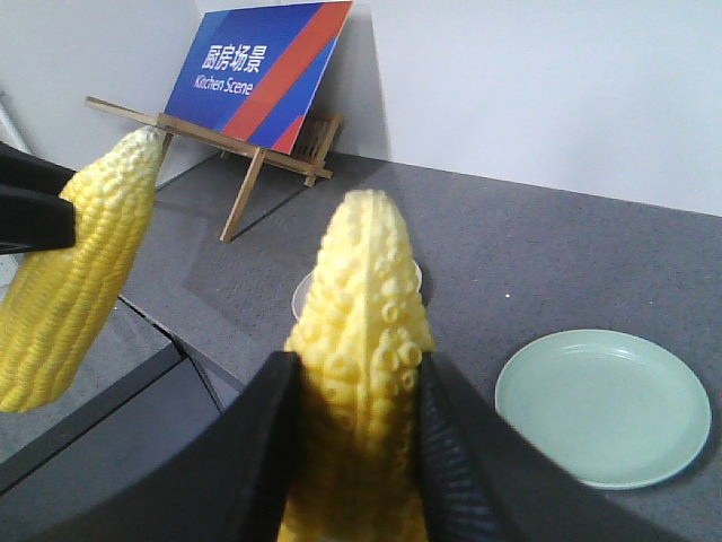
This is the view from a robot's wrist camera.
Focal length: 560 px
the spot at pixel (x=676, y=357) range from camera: 0.590 metres.
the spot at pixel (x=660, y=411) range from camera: 0.564 metres.
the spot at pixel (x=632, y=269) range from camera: 0.757 metres.
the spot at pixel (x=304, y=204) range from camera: 1.169 metres.
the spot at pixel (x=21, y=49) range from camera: 1.183 metres.
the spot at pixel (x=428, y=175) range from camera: 1.149 metres.
